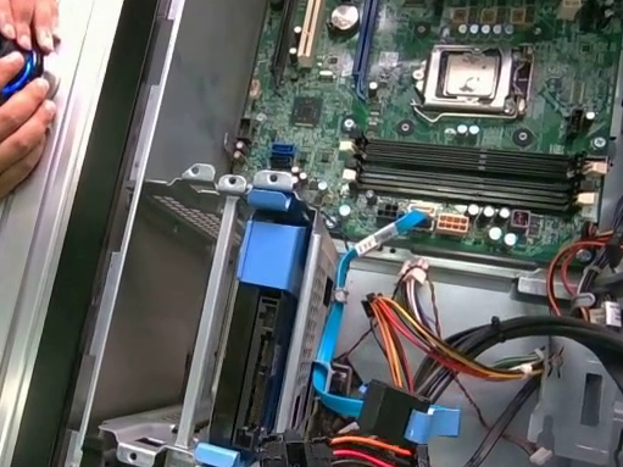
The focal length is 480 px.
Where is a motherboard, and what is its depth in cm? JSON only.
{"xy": [450, 98], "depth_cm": 32.9}
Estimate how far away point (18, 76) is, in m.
0.406
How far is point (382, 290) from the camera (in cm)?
33.4
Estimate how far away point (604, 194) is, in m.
0.305
